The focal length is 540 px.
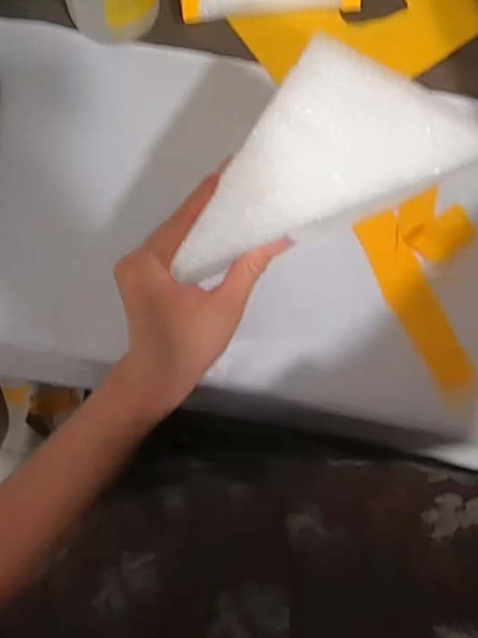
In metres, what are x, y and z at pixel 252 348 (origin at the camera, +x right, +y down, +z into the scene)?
(0.008, 0.020, 0.418)

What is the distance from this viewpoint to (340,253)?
0.429 m

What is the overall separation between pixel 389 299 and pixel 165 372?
201mm

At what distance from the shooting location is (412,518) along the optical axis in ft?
0.918

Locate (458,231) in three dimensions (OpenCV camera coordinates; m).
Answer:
(0.168, -0.072, 0.441)

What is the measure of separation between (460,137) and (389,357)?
0.199 m

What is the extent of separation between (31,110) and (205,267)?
0.787ft

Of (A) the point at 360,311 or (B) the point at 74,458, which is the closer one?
(B) the point at 74,458

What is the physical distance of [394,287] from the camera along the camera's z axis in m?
0.436

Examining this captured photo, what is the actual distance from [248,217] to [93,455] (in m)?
0.182

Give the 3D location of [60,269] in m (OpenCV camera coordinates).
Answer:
(-0.143, -0.040, 0.411)

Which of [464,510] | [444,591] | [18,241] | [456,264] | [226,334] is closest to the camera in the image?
[444,591]

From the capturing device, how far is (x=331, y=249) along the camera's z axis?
0.427 m

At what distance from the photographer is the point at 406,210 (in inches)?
17.18

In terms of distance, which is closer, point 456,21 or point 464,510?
point 464,510

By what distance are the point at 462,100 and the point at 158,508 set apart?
0.386m

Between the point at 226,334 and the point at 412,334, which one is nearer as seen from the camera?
the point at 226,334

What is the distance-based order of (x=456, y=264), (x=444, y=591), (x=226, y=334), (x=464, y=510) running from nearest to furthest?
1. (x=444, y=591)
2. (x=464, y=510)
3. (x=226, y=334)
4. (x=456, y=264)

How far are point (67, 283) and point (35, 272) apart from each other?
0.026 metres

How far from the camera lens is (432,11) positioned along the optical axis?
446mm

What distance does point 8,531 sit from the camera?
340 mm

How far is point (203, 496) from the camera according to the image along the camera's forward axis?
320 mm

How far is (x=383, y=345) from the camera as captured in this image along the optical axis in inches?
17.34
